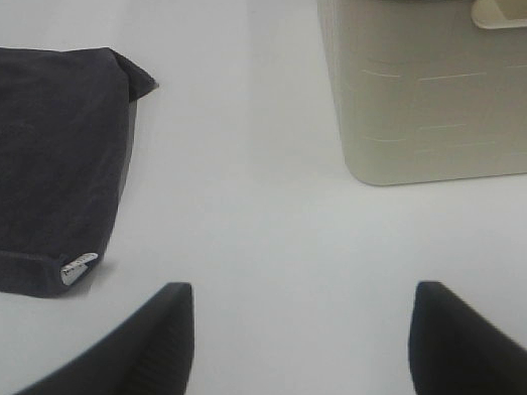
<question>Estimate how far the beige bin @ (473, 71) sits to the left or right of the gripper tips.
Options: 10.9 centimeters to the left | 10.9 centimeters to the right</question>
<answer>10.9 centimeters to the right</answer>
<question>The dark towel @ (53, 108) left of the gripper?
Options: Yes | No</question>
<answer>Yes</answer>
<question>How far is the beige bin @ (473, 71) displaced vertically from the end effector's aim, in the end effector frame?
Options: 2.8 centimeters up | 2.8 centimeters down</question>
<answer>2.8 centimeters up</answer>
